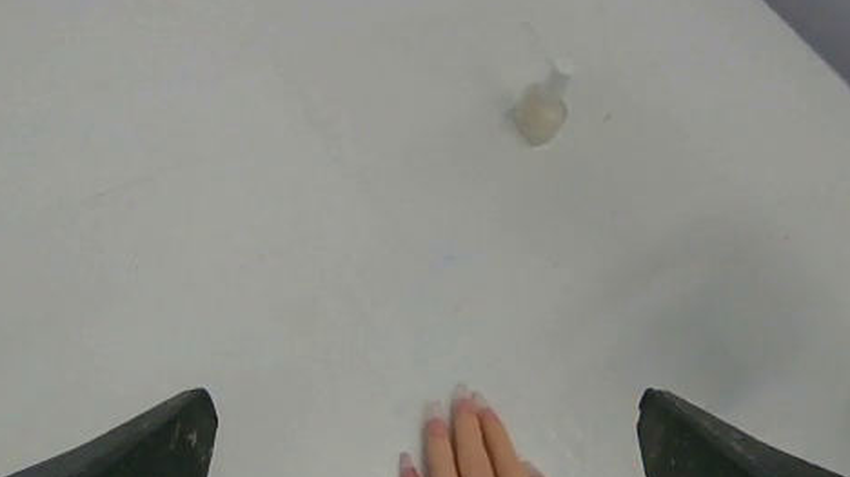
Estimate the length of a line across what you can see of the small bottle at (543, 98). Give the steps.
True span ≈ 3.8 cm
Opposite edges: (530, 85), (563, 118)
Span in pixels = √((563 − 530)² + (118 − 85)²) = 47 px
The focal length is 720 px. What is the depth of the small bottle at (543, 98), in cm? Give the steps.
Distance from the camera = focal length × true span / span in pixels = 720 × 3.8 / 47 = 58.2 cm
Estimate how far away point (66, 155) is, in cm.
44.2
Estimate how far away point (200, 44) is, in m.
0.507
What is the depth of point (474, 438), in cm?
41.1
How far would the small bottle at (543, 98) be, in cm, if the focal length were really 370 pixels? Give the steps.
Distance from the camera = focal length × true span / span in pixels = 370 × 3.8 / 47 = 29.9 cm
